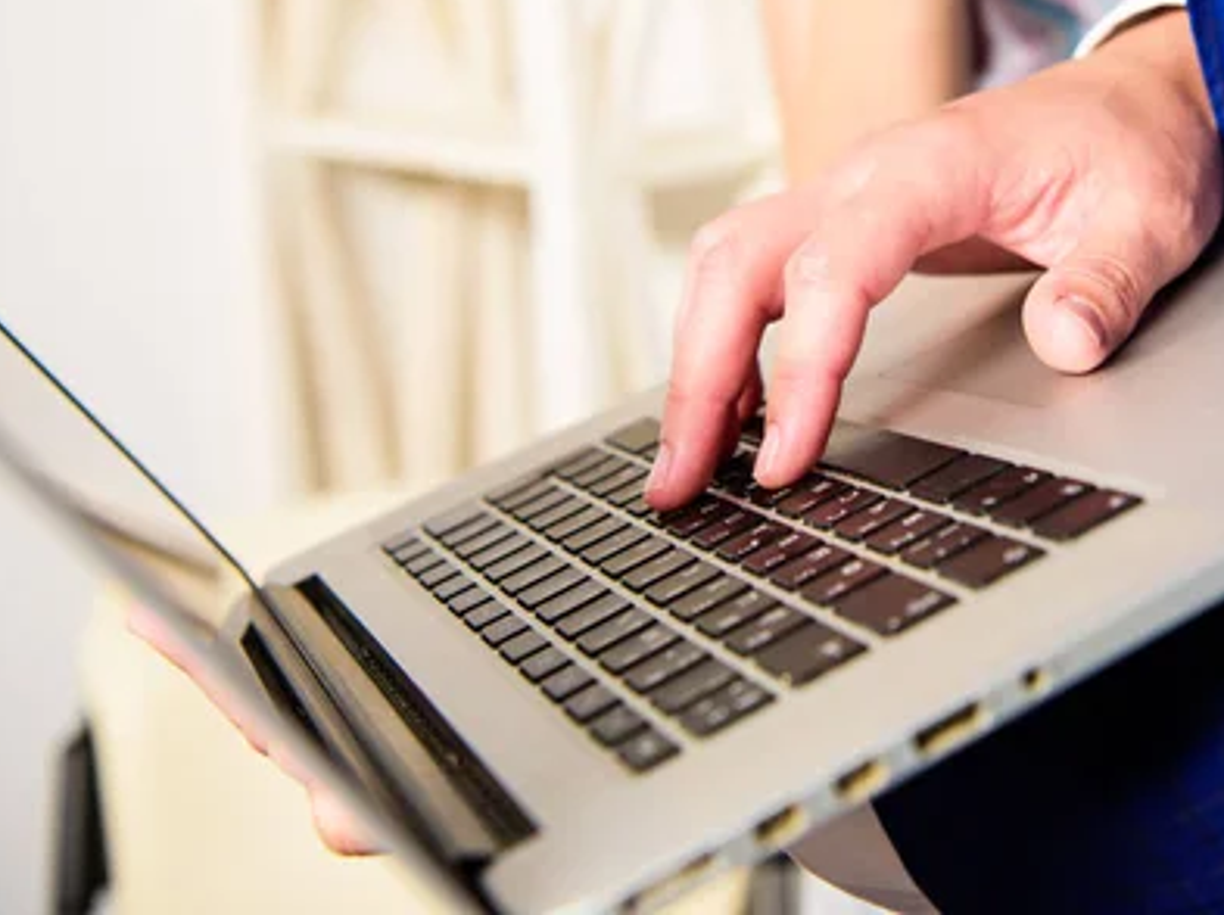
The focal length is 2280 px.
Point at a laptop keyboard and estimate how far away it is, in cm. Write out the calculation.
Location: (730, 571)
Opposite edges: (456, 614), (1135, 502)
Apparent size = sqrt((1135 - 456)^2 + (614 - 502)^2) = 688 px
Actual size: about 17.3 cm
Distance = focal length * actual size / apparent size = 2280 * 17.3 / 688 = 57.3 cm
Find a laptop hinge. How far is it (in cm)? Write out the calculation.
Location: (384, 729)
Opposite edges: (266, 589), (499, 851)
Apparent size = sqrt((499 - 266)^2 + (851 - 589)^2) = 351 px
Actual size: about 8.7 cm
Distance = focal length * actual size / apparent size = 2280 * 8.7 / 351 = 56.5 cm
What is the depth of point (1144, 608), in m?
0.481
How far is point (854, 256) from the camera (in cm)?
63.5
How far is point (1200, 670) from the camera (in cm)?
55.7
